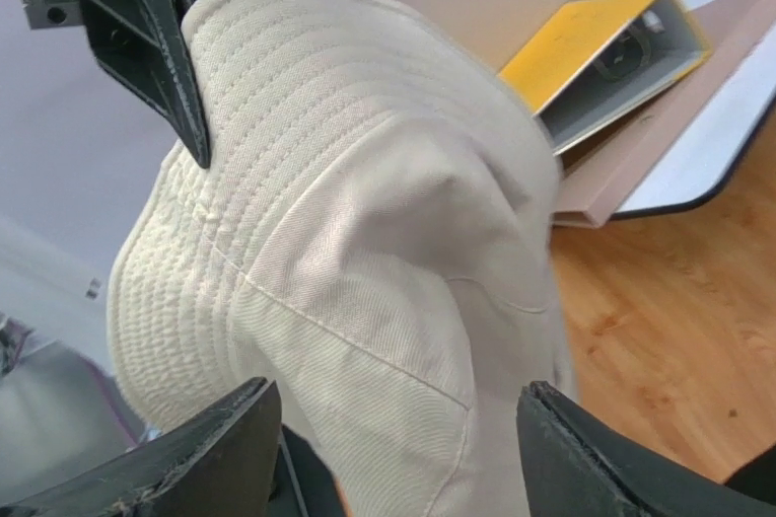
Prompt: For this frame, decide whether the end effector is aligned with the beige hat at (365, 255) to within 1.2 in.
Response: Yep.

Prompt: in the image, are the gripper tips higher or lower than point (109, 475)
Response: Higher.

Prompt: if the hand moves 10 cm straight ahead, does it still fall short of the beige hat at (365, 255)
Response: Nope.

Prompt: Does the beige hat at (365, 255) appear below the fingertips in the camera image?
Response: Nope.

